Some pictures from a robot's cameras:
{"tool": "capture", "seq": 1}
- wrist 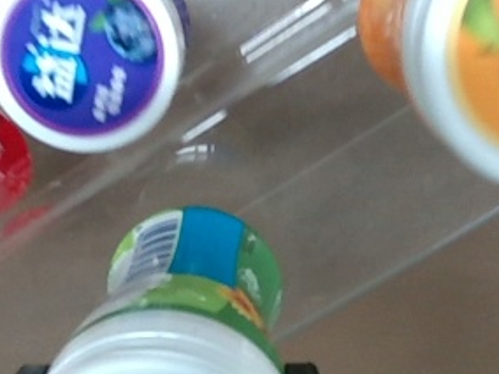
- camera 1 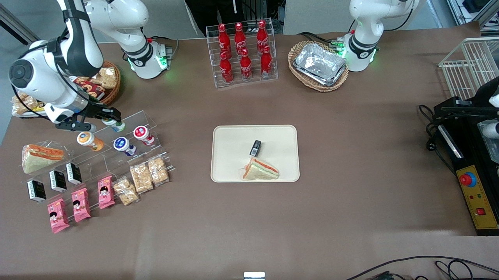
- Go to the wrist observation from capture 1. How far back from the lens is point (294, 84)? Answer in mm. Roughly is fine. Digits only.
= 351
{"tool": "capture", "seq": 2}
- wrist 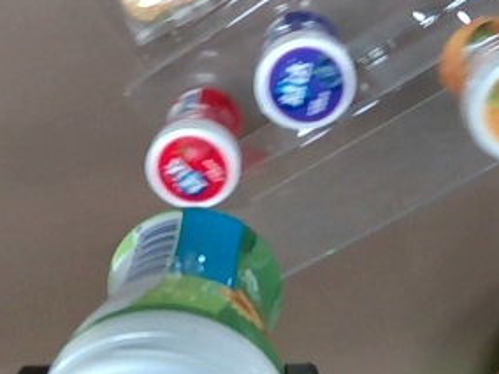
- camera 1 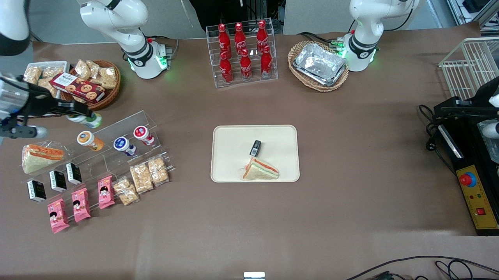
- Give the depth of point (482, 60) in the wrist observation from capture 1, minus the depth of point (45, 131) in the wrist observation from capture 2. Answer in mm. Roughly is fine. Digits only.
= -467
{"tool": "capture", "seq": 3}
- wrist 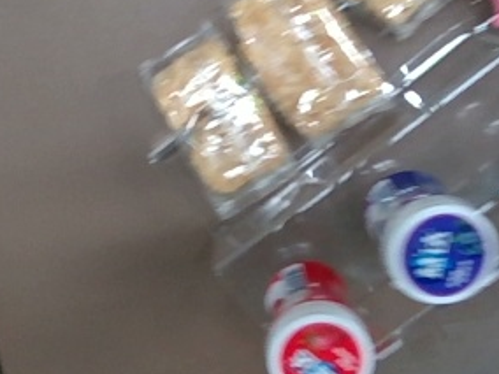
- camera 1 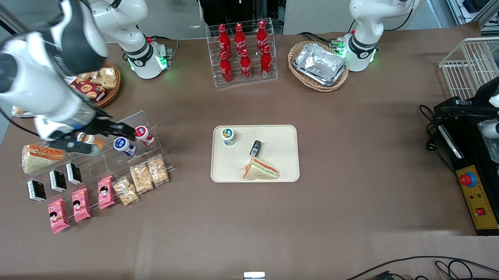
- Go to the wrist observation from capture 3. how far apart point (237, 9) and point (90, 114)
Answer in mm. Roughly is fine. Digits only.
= 140
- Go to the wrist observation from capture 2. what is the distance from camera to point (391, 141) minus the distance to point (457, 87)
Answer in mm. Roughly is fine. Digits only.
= 201
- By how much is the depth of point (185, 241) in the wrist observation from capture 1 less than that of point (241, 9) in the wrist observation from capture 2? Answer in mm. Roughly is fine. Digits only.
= 334
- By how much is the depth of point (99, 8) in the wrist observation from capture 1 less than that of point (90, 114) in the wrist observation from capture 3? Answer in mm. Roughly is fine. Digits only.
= 328
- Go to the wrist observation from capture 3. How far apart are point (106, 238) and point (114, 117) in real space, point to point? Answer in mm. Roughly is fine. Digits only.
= 97
